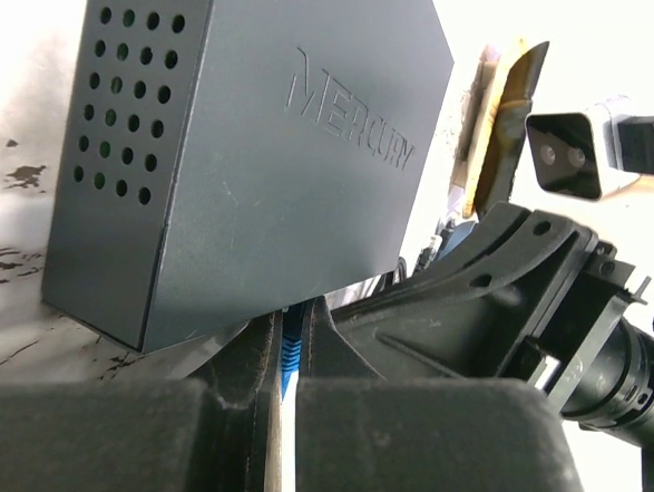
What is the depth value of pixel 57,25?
65 millimeters
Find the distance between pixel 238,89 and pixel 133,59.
16 millimeters
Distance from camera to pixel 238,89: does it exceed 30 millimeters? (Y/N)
Y
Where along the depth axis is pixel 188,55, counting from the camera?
60 millimeters
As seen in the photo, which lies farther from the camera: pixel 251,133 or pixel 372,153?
Pixel 372,153
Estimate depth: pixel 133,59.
64 millimeters
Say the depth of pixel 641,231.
575 millimeters
